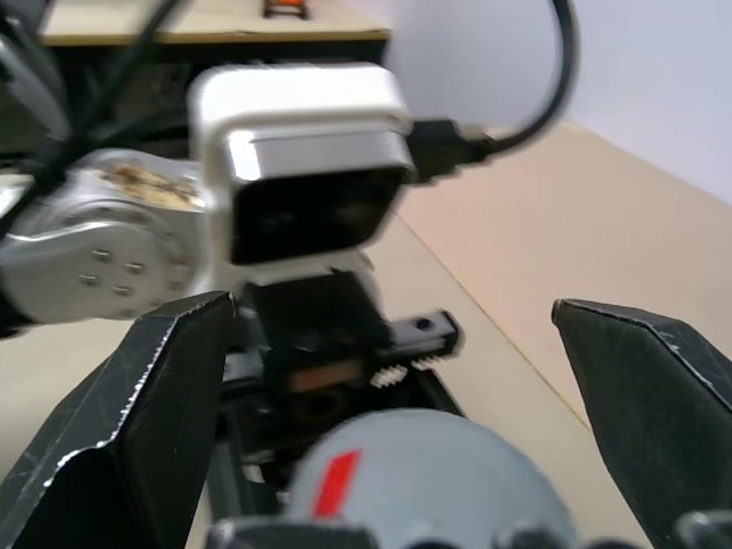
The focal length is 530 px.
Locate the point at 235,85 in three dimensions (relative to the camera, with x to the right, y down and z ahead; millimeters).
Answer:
(-29, -43, 116)

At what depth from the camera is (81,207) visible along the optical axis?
16.2cm

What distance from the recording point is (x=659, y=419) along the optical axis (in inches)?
2.91

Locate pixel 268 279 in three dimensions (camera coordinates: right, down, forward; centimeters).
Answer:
(-2.8, 0.1, 15.3)

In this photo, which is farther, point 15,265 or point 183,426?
point 15,265

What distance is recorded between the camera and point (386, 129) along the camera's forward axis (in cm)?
11.9

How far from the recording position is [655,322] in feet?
0.259

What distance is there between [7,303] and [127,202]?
0.204 ft

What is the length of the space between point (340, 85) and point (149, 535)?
3.80 inches

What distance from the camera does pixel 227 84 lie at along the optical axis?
4.57 inches

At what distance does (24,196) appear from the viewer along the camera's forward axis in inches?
6.15

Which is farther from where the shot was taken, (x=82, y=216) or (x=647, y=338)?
(x=82, y=216)

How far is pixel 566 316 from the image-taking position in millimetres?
100

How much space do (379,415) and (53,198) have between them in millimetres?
129

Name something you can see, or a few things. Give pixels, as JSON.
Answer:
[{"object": "lid", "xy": [423, 486]}]

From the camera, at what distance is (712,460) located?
65mm

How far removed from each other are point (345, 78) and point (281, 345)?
0.070 m

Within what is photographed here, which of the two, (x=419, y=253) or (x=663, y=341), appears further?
(x=419, y=253)
